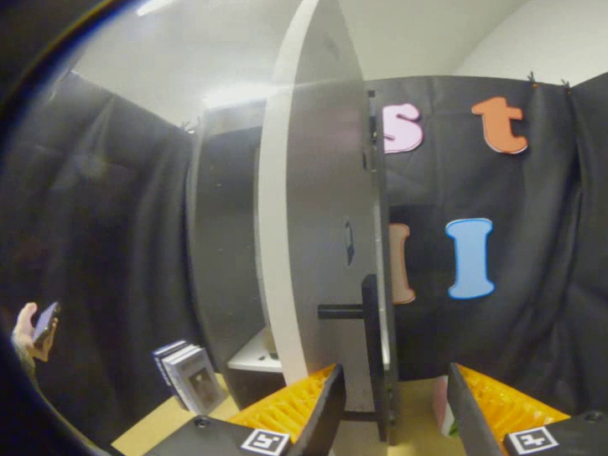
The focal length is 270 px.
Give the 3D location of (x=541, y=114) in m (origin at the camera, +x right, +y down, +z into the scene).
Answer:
(0.698, -0.474, 0.573)

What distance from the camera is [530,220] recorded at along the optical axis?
61.4 centimetres

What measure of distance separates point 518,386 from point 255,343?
963 millimetres

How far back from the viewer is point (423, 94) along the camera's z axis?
2.799 feet

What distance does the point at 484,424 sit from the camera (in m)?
0.056

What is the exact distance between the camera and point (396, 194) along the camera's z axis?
0.894m

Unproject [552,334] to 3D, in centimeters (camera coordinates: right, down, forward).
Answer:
(77.4, 39.2, 55.0)

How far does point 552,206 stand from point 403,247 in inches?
20.11

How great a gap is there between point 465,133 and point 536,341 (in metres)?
0.878

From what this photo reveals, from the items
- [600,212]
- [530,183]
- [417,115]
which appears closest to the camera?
[600,212]

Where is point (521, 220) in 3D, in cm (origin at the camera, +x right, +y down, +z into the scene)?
(64.5, -4.8, 64.5)

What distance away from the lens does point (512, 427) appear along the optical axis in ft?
0.162

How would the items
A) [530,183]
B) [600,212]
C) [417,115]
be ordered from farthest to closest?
1. [417,115]
2. [530,183]
3. [600,212]

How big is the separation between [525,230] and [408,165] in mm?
463

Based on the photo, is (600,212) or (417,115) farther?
(417,115)

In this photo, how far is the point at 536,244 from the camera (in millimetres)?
590

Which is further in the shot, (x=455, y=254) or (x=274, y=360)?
(x=455, y=254)

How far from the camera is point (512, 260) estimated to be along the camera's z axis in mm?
659

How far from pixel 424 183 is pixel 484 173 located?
206 mm

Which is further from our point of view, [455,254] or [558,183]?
[455,254]

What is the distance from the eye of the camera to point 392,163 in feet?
2.983

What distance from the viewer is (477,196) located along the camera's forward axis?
0.743 metres

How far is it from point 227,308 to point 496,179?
88.6 cm
